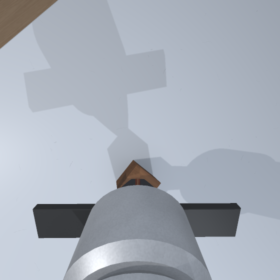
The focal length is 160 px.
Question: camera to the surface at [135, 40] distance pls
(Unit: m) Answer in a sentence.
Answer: The depth of the surface at [135, 40] is 0.191 meters.

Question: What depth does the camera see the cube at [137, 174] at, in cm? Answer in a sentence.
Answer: The distance between the lens and the cube at [137, 174] is 16.4 centimeters.

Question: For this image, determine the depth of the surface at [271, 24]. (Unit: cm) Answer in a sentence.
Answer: The camera sees the surface at [271, 24] at a depth of 22.4 centimeters.

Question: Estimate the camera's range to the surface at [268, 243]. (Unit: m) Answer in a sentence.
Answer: The surface at [268, 243] has a depth from the camera of 0.233 meters.

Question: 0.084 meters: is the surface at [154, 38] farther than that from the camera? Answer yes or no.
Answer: Yes.

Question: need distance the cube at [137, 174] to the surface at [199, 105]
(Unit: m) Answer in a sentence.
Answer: The cube at [137, 174] and the surface at [199, 105] are 0.120 meters apart.

